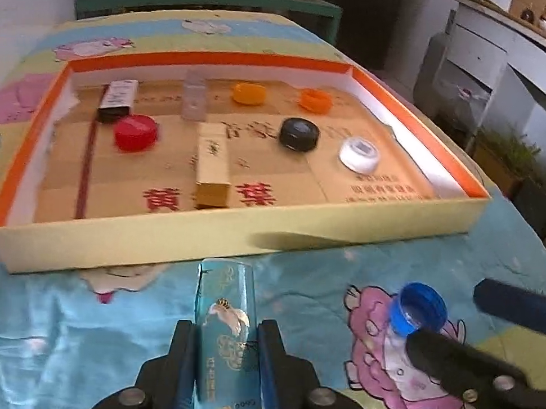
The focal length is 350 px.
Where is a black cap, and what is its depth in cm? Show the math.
Position in the image: (299, 133)
Opposite edges: (280, 129), (318, 141)
Apparent size = √((318 - 280)² + (141 - 129)²) = 40 px
True size ≈ 2.9 cm
Depth = focal length · true size / apparent size = 350 · 2.9 / 40 = 25.4 cm
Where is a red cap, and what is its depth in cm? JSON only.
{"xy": [136, 133], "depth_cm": 21.2}
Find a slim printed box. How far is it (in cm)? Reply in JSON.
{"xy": [226, 365], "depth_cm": 11.1}
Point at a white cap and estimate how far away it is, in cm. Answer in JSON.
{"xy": [358, 152], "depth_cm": 22.9}
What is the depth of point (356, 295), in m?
0.163
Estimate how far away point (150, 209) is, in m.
0.188
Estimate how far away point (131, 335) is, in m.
0.138
